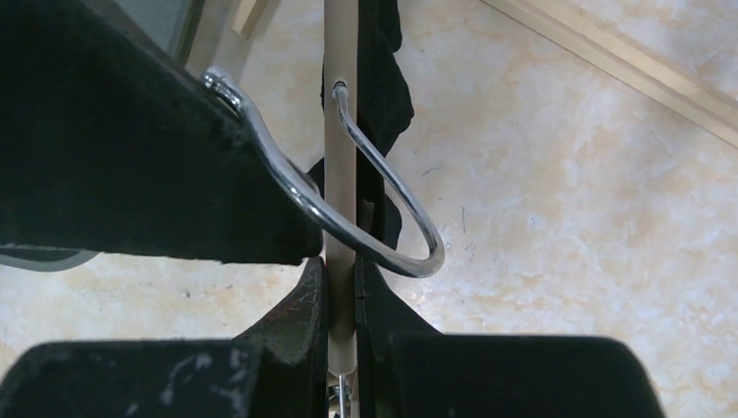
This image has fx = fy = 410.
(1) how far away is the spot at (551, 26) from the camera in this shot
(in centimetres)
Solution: 35.8 centimetres
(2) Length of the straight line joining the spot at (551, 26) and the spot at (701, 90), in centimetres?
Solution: 13.0 centimetres
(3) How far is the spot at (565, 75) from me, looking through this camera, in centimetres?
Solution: 37.4 centimetres
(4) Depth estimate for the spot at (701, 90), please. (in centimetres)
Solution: 33.4 centimetres
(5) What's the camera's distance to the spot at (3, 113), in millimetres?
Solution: 70 millimetres
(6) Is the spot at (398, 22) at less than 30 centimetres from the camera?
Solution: no
